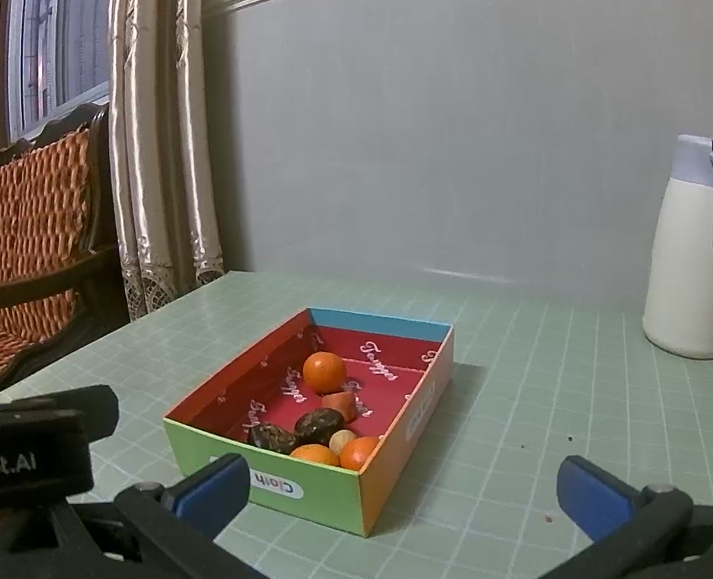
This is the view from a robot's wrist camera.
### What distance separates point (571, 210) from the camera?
633mm

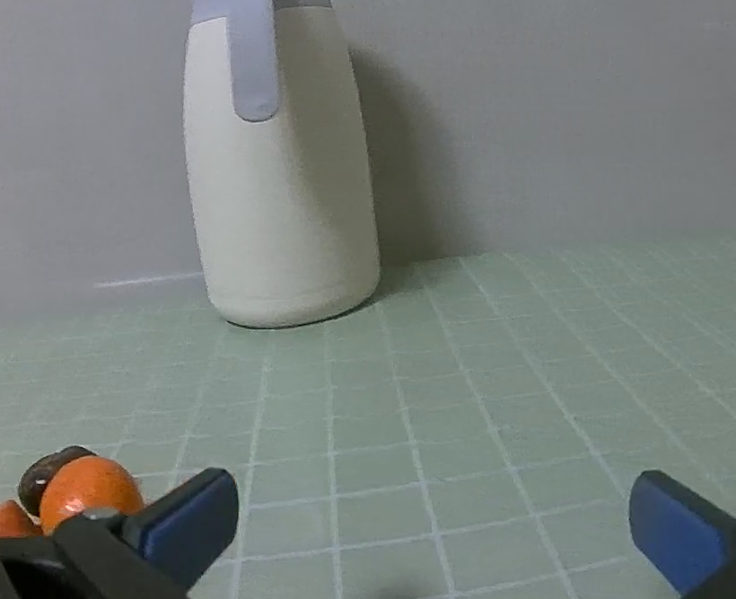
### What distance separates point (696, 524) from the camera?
96mm

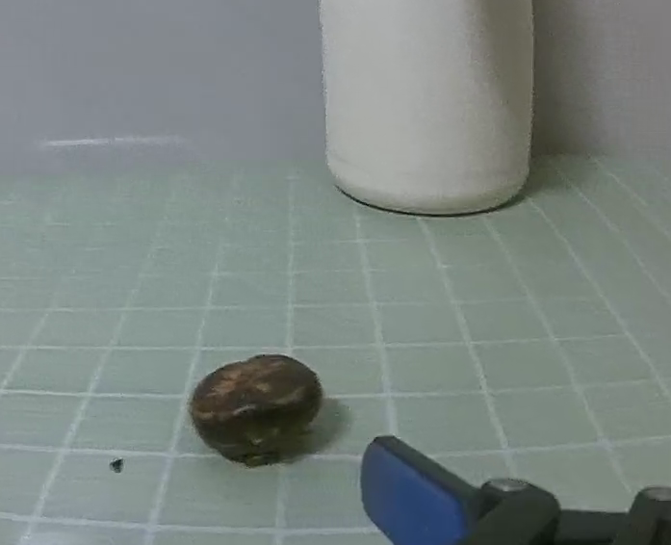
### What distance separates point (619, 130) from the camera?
532mm

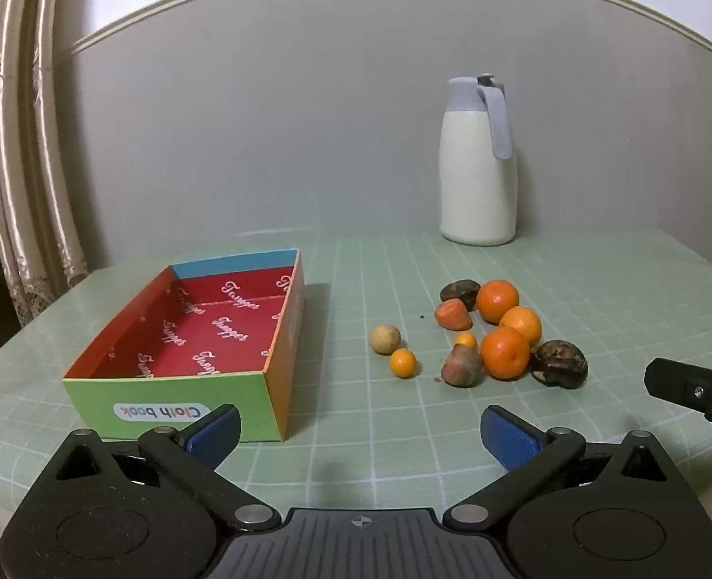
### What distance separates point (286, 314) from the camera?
284mm

